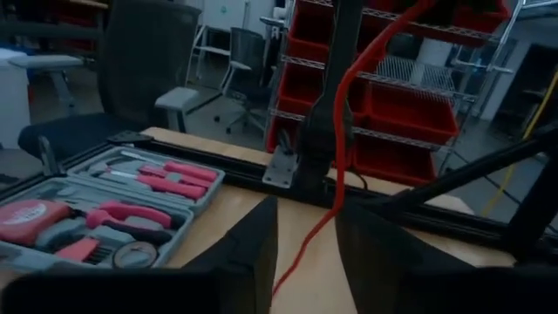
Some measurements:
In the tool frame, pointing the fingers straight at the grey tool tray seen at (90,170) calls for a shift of 29.4 cm left and 10.2 cm down.
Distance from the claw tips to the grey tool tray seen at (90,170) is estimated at 42.4 cm.
